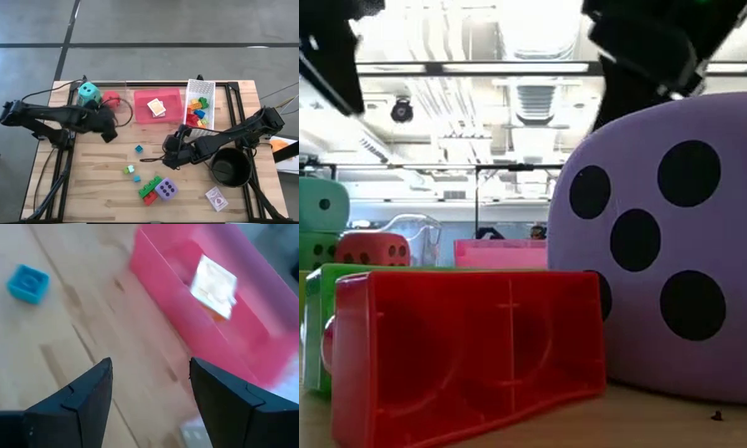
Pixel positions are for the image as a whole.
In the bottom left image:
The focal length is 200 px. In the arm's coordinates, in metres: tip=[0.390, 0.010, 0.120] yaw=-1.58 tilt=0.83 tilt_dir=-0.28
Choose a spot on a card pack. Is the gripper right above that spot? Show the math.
Card pack: pixel (214, 286)
Going straight down, the gripper lands at: (112, 400)
Offset right in the picture ≈ 0.135 m
Offset up in the picture ≈ 0.160 m
Picture right, in the arm's axes = (cos(yaw), sin(yaw)) = (cos(-1.58), sin(-1.58)) = (-0.009, -1.000)
Picture up, in the arm's axes = (-sin(yaw), cos(yaw)) = (1.000, -0.009)
Move = offset right * picture right + offset up * picture up = 0.135 * (-0.009, -1.000) + 0.160 * (1.000, -0.009) = (0.159, -0.136) m
Goal = tip + move = (0.390, 0.010) + (0.159, -0.136) = (0.549, -0.126) m
Length of the move = sqrt(0.159^2 + (-0.136)^2) = 0.209 m
Lined up (within 0.02 m)? 0.209 >= 0.02, so no
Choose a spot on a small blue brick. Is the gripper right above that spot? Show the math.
Small blue brick: pixel (28, 283)
Going straight down, the gripper lands at: (112, 400)
Offset right in the picture ≈ -0.104 m
Offset up in the picture ≈ 0.115 m
Picture right, in the arm's axes = (cos(yaw), sin(yaw)) = (cos(-1.58), sin(-1.58)) = (-0.009, -1.000)
Picture up, in the arm's axes = (-sin(yaw), cos(yaw)) = (1.000, -0.009)
Move = offset right * picture right + offset up * picture up = -0.104 * (-0.009, -1.000) + 0.115 * (1.000, -0.009) = (0.116, 0.103) m
Goal = tip + move = (0.390, 0.010) + (0.116, 0.103) = (0.506, 0.113) m
Length of the move = sqrt(0.116^2 + 0.103^2) = 0.155 m
Lined up (within 0.02 m)? 0.155 >= 0.02, so no
